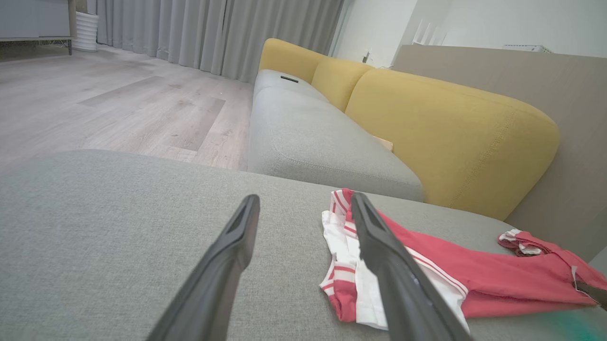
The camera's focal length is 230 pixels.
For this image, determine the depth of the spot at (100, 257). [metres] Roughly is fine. 0.2
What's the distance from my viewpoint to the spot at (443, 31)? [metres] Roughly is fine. 1.7
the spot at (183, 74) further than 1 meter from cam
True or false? true
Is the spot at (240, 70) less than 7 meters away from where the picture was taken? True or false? true
